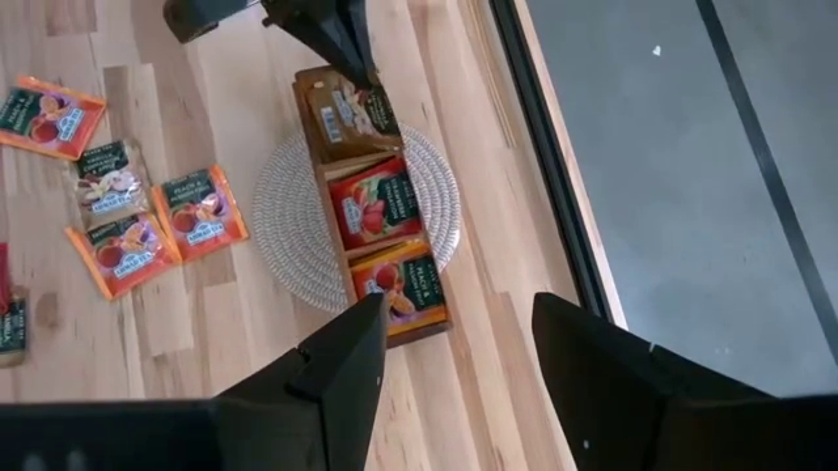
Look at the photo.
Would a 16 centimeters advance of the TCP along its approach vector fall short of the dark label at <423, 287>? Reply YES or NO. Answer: YES
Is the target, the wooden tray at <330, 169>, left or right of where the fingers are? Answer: Left
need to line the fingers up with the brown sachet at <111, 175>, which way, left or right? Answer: Left
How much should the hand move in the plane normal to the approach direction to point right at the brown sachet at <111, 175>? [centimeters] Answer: 30 centimeters left / 3 centimeters down
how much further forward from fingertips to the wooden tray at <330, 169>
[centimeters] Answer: 26 centimeters
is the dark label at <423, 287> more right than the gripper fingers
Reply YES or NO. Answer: NO
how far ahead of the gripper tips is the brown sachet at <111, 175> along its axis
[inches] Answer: 11 inches
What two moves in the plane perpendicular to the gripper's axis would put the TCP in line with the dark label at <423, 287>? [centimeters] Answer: 1 centimeter left / 10 centimeters down
